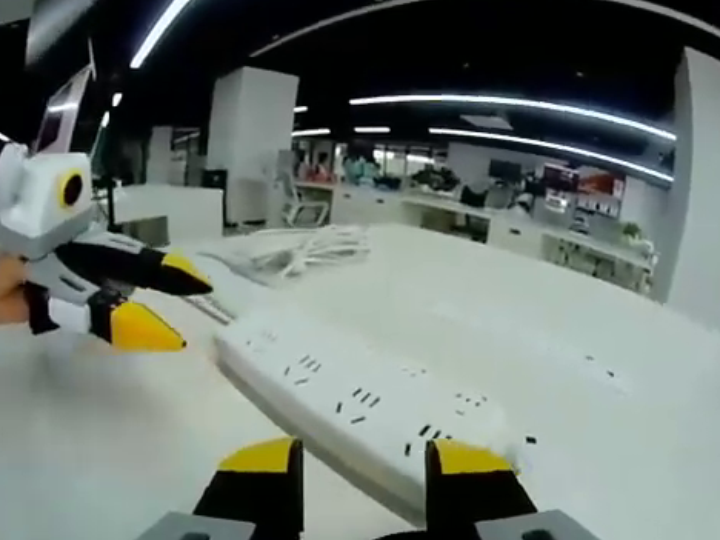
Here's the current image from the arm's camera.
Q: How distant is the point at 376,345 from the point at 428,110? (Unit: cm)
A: around 522.2 centimetres
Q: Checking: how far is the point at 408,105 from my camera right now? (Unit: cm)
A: around 466.5 centimetres
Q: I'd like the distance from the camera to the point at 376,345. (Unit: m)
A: around 0.287 metres
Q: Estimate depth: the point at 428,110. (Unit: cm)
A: around 466.9 centimetres
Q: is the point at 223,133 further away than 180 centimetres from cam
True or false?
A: true
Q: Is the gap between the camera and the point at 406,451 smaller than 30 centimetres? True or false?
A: true
